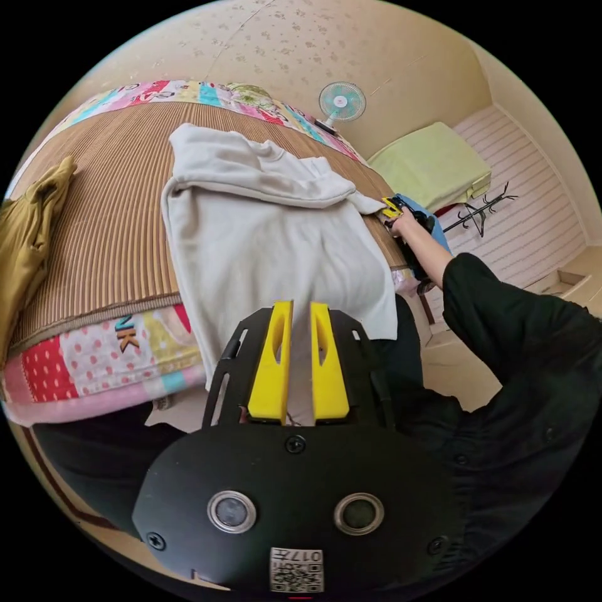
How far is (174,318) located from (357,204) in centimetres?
55.9

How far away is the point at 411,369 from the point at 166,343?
0.447 meters

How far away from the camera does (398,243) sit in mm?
612

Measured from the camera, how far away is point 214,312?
185mm

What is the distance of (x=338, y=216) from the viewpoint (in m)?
0.398

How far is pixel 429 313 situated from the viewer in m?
2.006

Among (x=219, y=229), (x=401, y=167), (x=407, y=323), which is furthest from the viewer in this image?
(x=401, y=167)

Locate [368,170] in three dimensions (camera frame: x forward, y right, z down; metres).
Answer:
(0.909, 0.433, -0.889)

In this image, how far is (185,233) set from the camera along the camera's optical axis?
0.183 m

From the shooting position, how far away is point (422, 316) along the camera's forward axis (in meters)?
1.954

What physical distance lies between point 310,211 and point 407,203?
1.723 feet

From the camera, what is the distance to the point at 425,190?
1.317 m

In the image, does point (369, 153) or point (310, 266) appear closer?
point (310, 266)

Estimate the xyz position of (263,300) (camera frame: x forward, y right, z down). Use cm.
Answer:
(22.4, -5.0, -0.9)

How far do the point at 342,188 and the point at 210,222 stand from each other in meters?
0.330

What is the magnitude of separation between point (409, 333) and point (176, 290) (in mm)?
484

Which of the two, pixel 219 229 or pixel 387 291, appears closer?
pixel 219 229

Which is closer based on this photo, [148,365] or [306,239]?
[148,365]

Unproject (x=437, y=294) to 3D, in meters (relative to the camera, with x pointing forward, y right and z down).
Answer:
(1.880, 1.731, -0.160)

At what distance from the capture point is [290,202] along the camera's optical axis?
0.296 metres

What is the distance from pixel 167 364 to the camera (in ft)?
0.524

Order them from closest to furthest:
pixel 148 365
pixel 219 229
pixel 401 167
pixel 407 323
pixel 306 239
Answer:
pixel 148 365 < pixel 219 229 < pixel 306 239 < pixel 407 323 < pixel 401 167

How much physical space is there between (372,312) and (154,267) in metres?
0.396
